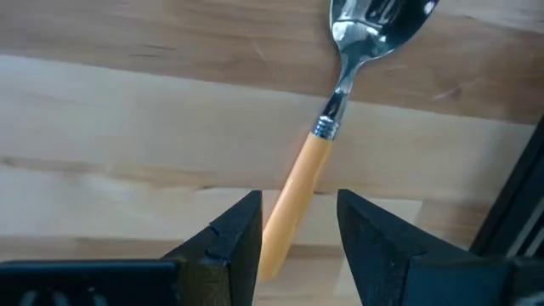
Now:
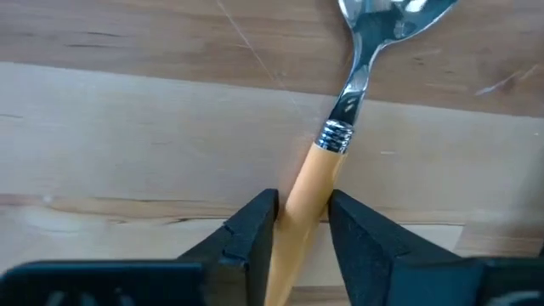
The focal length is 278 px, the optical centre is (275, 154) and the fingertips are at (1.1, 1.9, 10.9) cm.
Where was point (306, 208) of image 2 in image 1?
[303, 183]
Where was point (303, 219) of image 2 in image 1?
[300, 192]
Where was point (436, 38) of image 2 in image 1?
[402, 57]
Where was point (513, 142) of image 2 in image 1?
[462, 136]
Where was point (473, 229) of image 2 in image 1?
[430, 203]
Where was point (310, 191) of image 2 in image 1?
[307, 169]
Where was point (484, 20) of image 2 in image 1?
[438, 45]
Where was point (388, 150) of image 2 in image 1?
[366, 140]
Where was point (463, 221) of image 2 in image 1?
[423, 197]
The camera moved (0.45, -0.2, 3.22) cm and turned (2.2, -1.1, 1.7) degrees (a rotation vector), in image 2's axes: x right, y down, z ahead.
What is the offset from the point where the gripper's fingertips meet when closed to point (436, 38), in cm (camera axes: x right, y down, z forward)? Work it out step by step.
In image 1: (402, 57)
Lens distortion: small
Without the rotation = (402, 57) rotated by (-2.2, 1.1, -1.7) degrees = (404, 64)
Parallax in x = 404 - 436 = -32 px
Pixels from centre = 404 - 275 = 129 px
Depth = (focal length · move right - pixels from centre · move ahead) / parallax = (278 · 0.45 - 129 · 3.22) / (-32) = (125.1 - 415.38) / (-32) = -290.28 / (-32) = 9.1 cm
Right of the camera = (x - centre x) · depth / focal length = (436 - 275) · 9.1 / 278 = 5.3 cm
Down from the camera = (y - centre y) · depth / focal length = (38 - 154) · 9.1 / 278 = -3.8 cm
From the fingertips = (right, down, depth) - fingertips = (5.3, -3.8, 9.1) - (1.1, 1.9, 10.9) = (4.2, -5.7, -1.8) cm
Between the fingers? no
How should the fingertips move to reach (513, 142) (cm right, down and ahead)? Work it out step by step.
In image 1: (462, 136)
Lens distortion: small
Without the rotation = (462, 136) rotated by (-2.2, 1.1, -1.7) degrees = (469, 141)
Parallax in x = 469 - 513 = -44 px
Pixels from centre = 469 - 275 = 194 px
Depth = (focal length · move right - pixels from centre · move ahead) / parallax = (278 · 0.45 - 194 · 3.22) / (-44) = (125.1 - 624.68) / (-44) = -499.58 / (-44) = 11.4 cm
Right of the camera = (x - centre x) · depth / focal length = (513 - 275) · 11.4 / 278 = 9.8 cm
Down from the camera = (y - centre y) · depth / focal length = (142 - 154) · 11.4 / 278 = -0.5 cm
From the fingertips = (right, down, depth) - fingertips = (9.8, -0.5, 11.4) - (1.1, 1.9, 10.9) = (8.7, -2.4, 0.5) cm
Between the fingers? no
